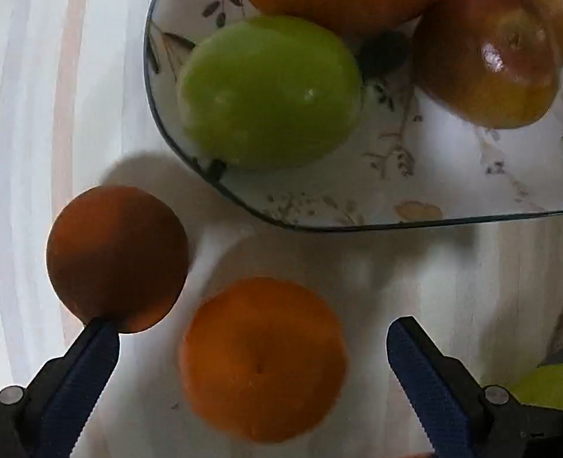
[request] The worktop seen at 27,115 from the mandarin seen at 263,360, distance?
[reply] 17.4cm.
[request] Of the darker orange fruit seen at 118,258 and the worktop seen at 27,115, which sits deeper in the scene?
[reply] The worktop.
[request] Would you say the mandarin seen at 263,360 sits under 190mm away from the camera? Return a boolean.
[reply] True
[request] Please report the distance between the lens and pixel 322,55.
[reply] 9.9cm.
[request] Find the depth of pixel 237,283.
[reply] 14.2cm.
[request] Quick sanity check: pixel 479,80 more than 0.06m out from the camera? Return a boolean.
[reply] True
